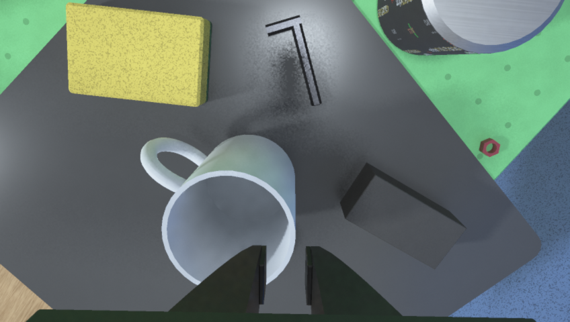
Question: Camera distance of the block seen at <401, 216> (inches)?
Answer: Roughly 11.7 in

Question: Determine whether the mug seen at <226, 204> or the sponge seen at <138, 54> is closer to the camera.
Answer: The sponge

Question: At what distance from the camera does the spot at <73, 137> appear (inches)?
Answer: Roughly 12.8 in

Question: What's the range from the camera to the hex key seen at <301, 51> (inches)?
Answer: Roughly 11.6 in

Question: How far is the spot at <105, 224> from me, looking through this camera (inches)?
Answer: Roughly 13.5 in

